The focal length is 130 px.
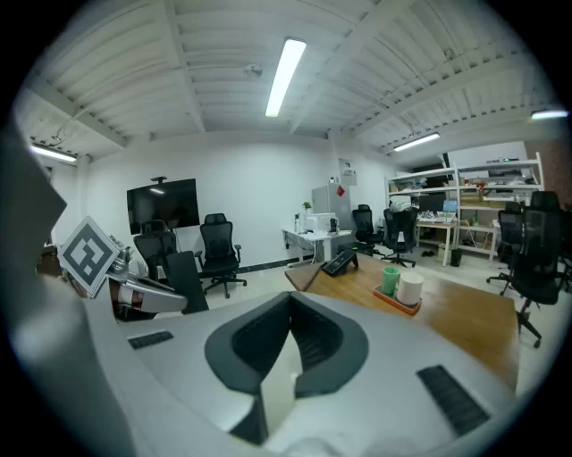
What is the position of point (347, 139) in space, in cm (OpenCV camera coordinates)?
(129.8, -194.3, 247.6)

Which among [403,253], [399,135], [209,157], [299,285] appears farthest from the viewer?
[399,135]

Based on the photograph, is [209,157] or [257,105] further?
[209,157]

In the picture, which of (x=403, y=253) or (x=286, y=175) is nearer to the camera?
(x=403, y=253)

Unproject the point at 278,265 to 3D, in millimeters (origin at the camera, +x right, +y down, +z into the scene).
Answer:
(-170, 688, 2453)

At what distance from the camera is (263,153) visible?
2188 millimetres

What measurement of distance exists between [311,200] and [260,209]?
38.69 inches

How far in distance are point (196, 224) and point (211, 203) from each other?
50.0 centimetres

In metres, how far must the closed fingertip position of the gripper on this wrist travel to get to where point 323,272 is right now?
0.631

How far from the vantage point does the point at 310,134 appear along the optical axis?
2.474 meters

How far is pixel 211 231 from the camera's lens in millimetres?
1834

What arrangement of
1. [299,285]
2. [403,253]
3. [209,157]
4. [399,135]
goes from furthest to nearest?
[399,135]
[209,157]
[403,253]
[299,285]

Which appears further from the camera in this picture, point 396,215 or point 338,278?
point 396,215

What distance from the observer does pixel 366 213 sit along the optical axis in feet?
8.357

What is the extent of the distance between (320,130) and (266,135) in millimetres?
1190

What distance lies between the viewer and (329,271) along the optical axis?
63.6 cm

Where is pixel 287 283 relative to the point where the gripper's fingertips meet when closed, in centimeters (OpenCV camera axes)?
(0.4, 74.2, 176.4)

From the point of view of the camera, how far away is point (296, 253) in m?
2.554

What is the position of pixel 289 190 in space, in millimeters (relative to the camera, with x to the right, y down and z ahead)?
(29, -696, 2392)

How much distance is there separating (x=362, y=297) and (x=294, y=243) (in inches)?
81.63

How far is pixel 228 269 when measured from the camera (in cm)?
157.9

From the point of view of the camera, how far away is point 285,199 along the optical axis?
239.4 centimetres

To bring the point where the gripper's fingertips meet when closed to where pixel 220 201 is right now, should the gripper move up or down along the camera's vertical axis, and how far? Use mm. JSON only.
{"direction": "up", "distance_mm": 509}

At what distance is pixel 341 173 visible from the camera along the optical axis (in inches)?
97.81

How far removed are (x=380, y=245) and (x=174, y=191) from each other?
13.882ft

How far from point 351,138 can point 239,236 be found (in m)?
3.132

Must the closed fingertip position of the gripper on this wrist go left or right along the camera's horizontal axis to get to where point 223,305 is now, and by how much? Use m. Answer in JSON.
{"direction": "left", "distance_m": 0.743}
